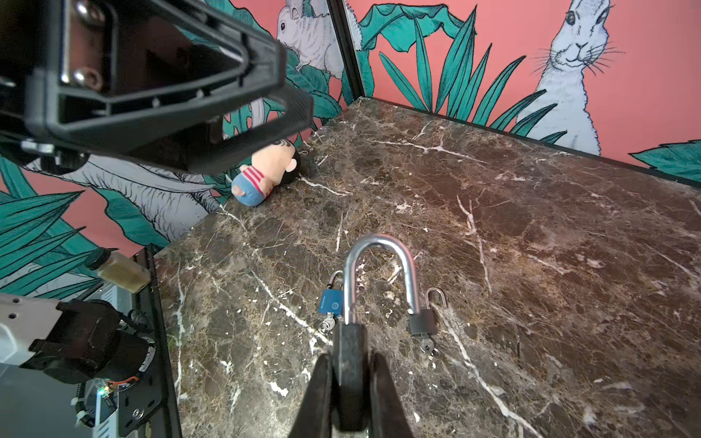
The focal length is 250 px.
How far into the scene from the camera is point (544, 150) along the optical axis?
0.43 metres

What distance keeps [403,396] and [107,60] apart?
34.9cm

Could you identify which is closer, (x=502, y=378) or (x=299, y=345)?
(x=502, y=378)

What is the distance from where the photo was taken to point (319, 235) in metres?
0.48

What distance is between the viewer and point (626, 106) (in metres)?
0.36

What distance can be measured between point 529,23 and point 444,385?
512 mm

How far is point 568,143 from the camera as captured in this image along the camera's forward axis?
0.44m

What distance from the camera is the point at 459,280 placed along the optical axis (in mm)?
345

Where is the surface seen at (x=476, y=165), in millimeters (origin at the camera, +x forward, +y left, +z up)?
(457, -240, 108)

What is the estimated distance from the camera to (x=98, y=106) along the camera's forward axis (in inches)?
3.49

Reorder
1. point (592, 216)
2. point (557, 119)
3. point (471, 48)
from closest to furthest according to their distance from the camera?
point (592, 216) < point (557, 119) < point (471, 48)

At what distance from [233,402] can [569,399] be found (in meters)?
0.40

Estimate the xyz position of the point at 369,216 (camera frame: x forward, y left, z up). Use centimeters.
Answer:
(46.3, -4.2, 1.7)

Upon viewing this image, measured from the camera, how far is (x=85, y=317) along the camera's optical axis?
0.34m

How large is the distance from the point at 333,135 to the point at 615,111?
542 mm

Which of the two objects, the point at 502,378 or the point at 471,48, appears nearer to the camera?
the point at 502,378

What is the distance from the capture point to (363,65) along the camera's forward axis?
2.351ft
